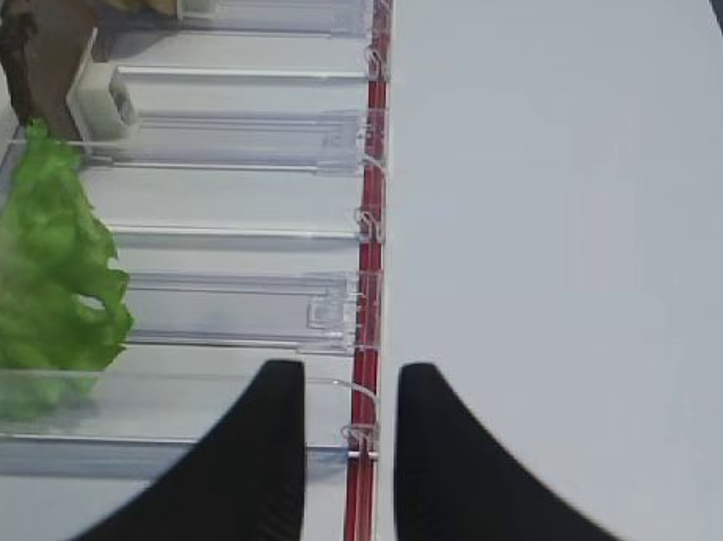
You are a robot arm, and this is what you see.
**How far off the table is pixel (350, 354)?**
0.00 metres

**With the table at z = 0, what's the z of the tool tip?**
0.17 metres

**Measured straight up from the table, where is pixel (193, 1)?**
0.02 metres

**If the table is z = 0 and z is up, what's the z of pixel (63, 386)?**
0.02 metres

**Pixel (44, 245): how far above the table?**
0.07 metres

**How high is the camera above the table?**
0.29 metres

